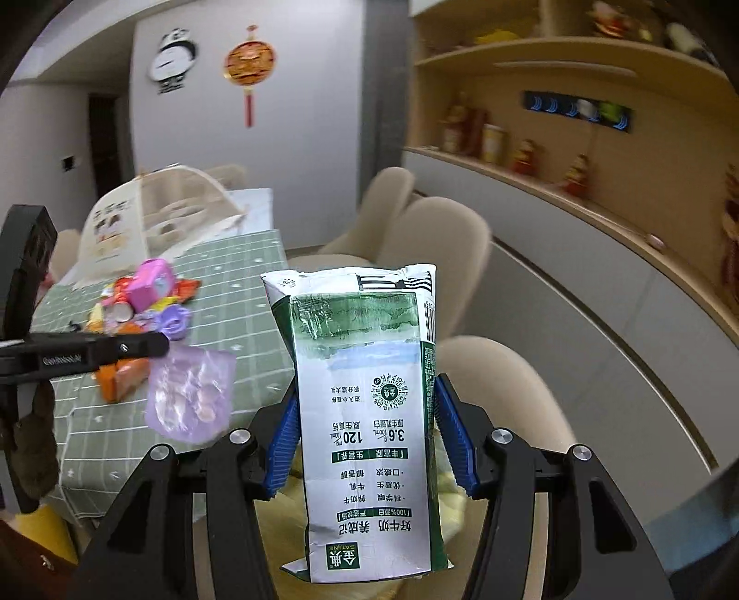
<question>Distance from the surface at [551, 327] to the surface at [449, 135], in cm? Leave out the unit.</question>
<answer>98.0</answer>
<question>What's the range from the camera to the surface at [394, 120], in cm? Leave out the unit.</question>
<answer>133.8</answer>
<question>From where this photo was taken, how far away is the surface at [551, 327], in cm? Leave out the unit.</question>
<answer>64.5</answer>
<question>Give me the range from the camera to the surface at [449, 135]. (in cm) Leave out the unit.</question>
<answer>110.3</answer>
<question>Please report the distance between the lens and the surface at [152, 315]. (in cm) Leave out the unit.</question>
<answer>37.0</answer>
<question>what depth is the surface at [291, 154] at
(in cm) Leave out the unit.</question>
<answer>185.9</answer>
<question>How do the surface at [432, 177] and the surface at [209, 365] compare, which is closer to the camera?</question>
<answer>surface at [209, 365]</answer>
